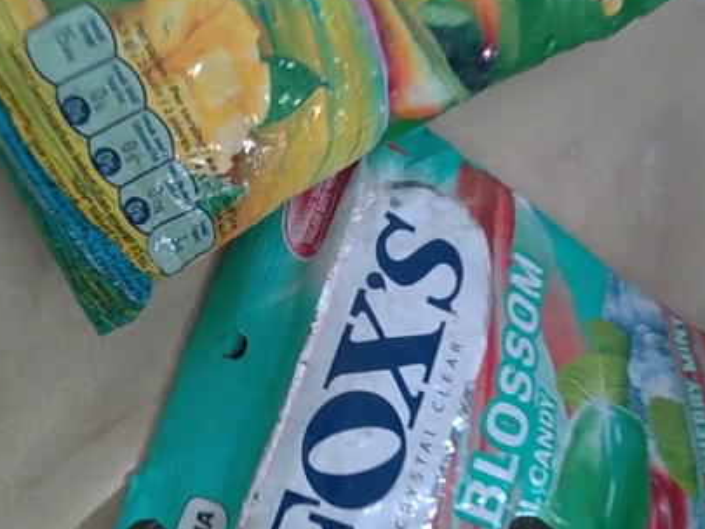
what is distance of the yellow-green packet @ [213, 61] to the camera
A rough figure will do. 0.11m
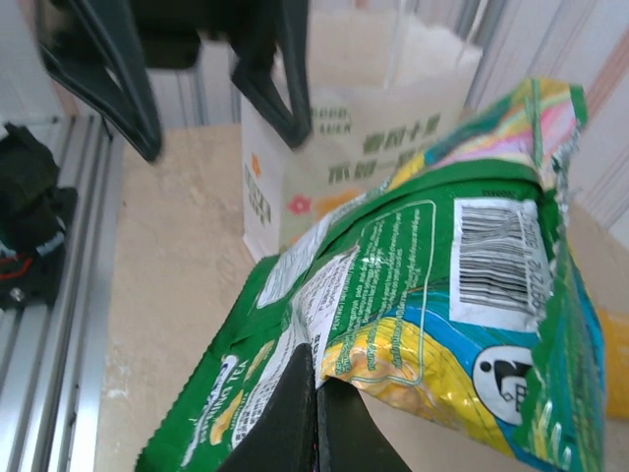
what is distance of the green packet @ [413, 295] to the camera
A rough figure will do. 0.07m
